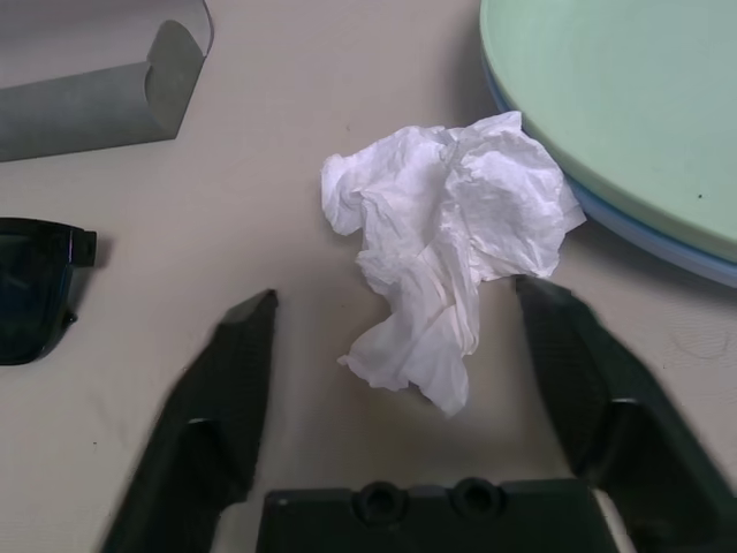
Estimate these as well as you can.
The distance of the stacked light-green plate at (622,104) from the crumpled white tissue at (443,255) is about 0.089 metres.
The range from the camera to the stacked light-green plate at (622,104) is 0.153 metres.
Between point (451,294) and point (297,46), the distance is 0.164 metres.
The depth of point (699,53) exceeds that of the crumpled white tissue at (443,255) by 0.027 metres.
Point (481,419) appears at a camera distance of 0.118 metres.
